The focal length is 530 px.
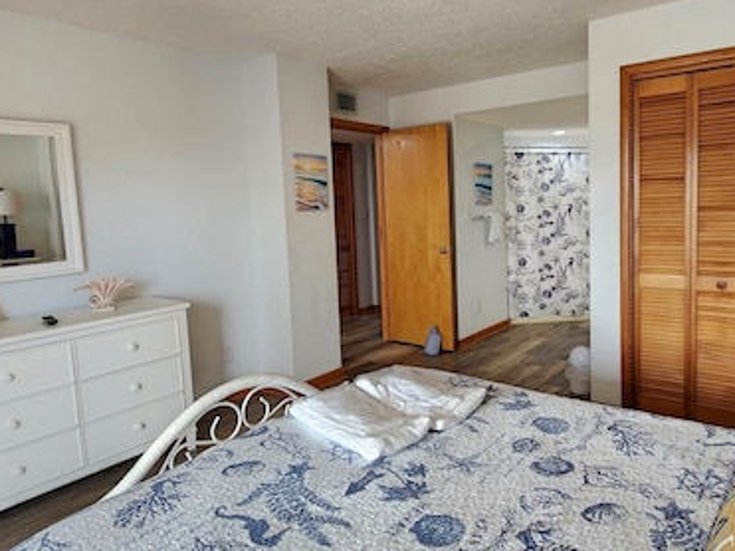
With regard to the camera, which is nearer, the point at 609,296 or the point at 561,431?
the point at 561,431

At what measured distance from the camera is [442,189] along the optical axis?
4547 millimetres

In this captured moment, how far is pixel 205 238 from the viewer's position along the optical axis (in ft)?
12.0

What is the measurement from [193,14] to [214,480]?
2395 millimetres

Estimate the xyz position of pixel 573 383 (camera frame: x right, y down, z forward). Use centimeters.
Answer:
(142, 74, 352)

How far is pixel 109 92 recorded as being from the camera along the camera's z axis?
3.19 metres

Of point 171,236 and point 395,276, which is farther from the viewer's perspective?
point 395,276

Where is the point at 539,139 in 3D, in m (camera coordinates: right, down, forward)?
(1.87, -1.47, 5.48)

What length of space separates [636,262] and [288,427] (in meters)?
2.20

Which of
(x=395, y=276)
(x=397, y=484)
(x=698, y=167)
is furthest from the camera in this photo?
(x=395, y=276)

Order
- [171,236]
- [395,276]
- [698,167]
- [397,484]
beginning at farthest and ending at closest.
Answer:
[395,276] → [171,236] → [698,167] → [397,484]

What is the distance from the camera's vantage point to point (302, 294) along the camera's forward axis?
12.6 feet

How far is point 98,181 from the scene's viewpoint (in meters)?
3.17

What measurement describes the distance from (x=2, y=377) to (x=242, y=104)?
223 cm

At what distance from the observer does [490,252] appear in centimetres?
520

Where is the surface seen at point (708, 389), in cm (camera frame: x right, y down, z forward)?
(187, 62, 273)

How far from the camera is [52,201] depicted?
300 centimetres

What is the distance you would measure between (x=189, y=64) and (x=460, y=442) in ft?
9.97

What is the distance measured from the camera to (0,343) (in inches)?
94.8

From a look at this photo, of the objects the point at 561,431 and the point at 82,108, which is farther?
the point at 82,108

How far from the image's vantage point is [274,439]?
169 cm

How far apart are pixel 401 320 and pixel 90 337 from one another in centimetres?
295

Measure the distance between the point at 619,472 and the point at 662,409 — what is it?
1898mm
